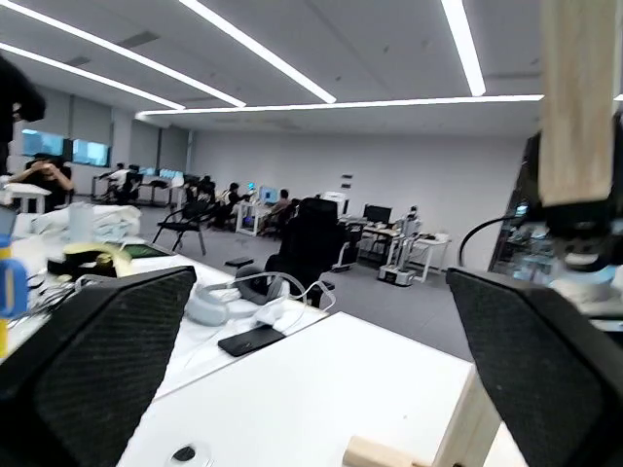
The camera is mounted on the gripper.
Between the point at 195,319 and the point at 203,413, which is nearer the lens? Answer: The point at 203,413.
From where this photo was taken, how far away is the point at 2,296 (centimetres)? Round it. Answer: 47 centimetres.
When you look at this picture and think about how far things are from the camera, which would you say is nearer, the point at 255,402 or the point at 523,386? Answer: The point at 523,386.
